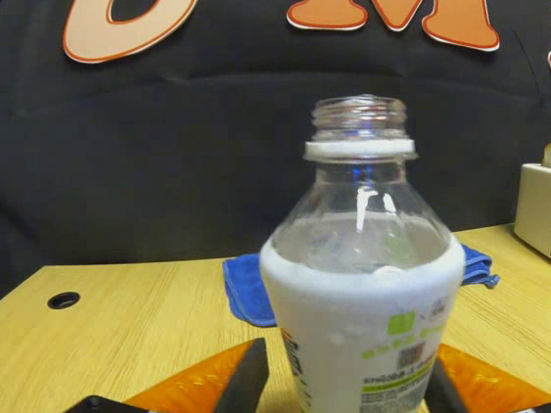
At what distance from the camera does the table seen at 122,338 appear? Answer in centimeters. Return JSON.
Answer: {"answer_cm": 29.1}
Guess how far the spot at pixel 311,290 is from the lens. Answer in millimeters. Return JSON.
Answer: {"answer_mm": 73}
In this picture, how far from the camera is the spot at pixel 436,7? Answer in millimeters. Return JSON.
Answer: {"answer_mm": 341}
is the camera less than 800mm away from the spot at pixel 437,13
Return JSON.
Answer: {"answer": true}
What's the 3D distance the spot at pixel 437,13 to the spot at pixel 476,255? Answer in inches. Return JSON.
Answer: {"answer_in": 16.4}
